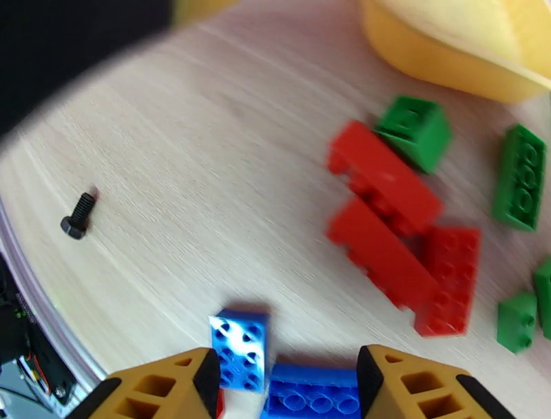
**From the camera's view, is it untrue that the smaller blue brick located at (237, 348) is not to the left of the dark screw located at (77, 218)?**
no

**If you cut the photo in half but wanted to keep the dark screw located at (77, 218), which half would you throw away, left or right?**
right

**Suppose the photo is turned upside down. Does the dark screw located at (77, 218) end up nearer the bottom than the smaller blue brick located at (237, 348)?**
yes

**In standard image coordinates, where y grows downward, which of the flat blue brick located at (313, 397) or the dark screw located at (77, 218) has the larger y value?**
the flat blue brick

